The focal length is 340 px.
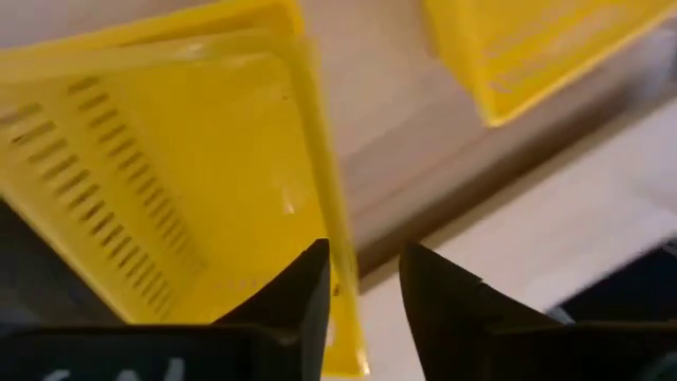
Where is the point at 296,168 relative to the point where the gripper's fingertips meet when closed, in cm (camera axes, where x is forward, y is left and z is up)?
(8.4, 3.3, 3.2)

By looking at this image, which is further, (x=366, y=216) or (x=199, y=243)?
(x=366, y=216)

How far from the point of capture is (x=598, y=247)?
32.3 cm

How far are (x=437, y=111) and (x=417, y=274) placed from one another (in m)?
0.166

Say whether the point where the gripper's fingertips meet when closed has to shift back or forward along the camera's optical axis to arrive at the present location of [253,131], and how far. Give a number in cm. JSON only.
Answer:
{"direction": "forward", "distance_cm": 7.0}

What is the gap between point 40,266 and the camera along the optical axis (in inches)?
7.17

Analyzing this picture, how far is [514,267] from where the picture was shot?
295 mm

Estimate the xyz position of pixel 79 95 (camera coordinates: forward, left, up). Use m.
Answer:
(0.137, 0.104, 0.039)

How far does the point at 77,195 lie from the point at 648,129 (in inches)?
13.83

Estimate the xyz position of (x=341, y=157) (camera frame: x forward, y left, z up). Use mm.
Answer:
(224, -3, 23)

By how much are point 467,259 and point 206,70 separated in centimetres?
22.3

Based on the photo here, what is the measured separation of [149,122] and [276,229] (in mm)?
91

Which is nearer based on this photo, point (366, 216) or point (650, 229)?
point (366, 216)

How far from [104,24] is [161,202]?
0.086 metres

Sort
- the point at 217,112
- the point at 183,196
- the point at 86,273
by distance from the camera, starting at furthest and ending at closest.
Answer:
the point at 183,196
the point at 217,112
the point at 86,273

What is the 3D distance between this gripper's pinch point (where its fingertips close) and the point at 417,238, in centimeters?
20.2

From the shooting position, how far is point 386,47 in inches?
7.54

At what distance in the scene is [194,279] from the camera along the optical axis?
20.5 centimetres

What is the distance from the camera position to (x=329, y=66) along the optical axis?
0.614ft

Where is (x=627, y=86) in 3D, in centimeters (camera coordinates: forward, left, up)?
(27.6, -23.8, 8.6)

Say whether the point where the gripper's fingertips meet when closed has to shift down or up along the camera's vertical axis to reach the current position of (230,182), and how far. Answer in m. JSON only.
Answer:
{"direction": "up", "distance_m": 0.024}

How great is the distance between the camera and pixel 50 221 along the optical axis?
0.125 meters

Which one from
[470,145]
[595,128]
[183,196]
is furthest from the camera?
[595,128]

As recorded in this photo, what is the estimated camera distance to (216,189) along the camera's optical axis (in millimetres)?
194

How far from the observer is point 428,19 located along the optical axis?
0.190m

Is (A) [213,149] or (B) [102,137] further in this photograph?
(A) [213,149]

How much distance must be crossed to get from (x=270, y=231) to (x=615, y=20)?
0.722 feet
